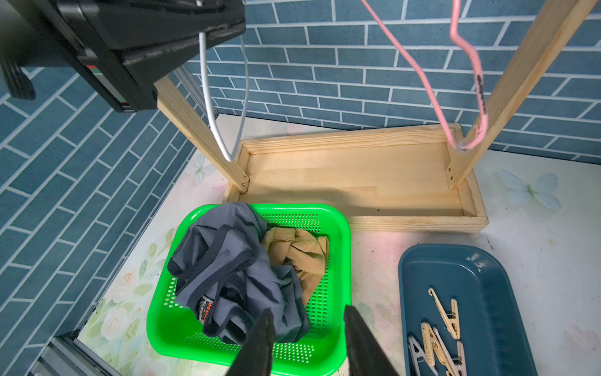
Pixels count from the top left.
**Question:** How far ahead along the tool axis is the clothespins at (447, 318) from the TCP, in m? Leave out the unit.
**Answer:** 0.181

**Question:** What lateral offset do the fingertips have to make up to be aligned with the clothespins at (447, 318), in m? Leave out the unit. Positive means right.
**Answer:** 0.250

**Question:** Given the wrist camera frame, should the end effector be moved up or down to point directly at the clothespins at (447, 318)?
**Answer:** down

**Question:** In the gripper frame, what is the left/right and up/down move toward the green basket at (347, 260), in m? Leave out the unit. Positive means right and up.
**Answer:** 0.076, -0.173

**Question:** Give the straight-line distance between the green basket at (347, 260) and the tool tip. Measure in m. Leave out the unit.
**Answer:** 0.291

